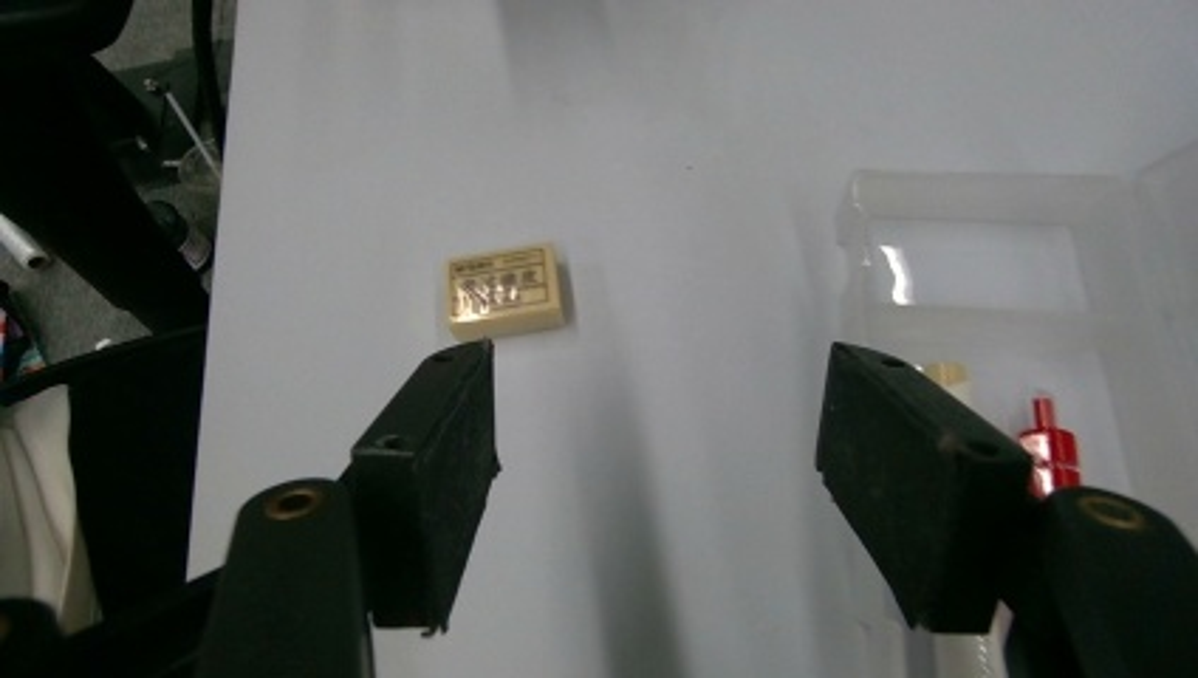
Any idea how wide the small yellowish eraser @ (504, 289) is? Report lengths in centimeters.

3.2 cm.

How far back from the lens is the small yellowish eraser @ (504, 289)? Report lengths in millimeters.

175 mm.

